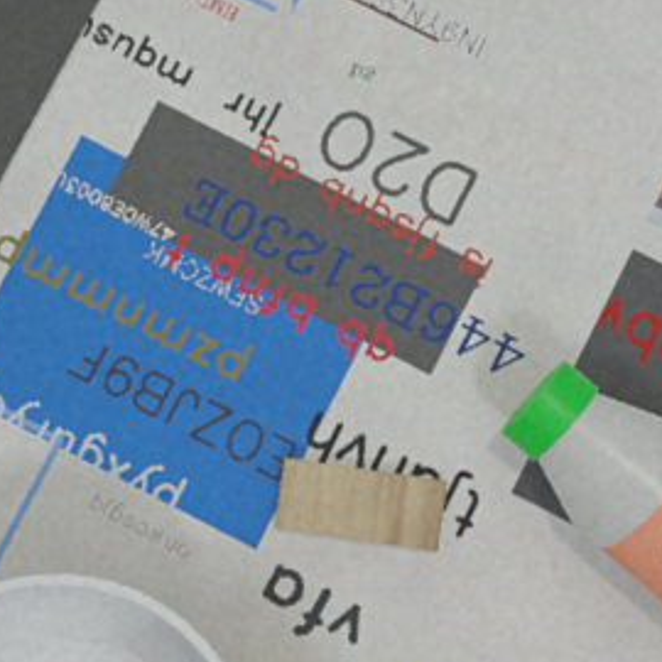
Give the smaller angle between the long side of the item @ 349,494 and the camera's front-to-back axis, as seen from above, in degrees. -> About 87 degrees
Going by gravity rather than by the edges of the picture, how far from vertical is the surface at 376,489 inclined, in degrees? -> About 90 degrees
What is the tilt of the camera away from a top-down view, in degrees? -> About 7 degrees
